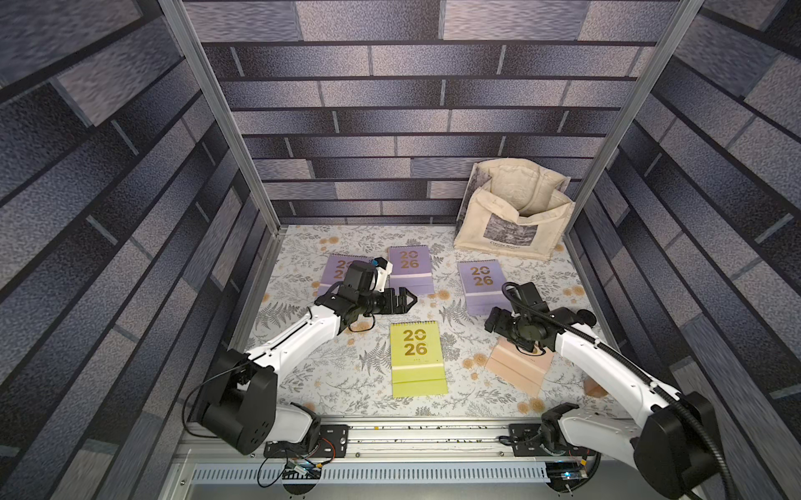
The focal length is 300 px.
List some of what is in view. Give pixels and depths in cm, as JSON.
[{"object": "cream canvas tote bag", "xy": [516, 206], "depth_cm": 115.1}]
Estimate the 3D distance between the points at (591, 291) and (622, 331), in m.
0.188
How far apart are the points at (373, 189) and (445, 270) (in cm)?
40.7
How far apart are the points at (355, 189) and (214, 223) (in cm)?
47.6
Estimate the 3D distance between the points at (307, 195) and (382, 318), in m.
0.559
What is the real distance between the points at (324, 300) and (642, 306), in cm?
87.6
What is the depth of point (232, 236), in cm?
97.8
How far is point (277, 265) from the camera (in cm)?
111.6
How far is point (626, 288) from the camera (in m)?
0.928
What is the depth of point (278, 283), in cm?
106.1
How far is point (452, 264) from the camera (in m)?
1.116
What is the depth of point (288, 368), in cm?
48.7
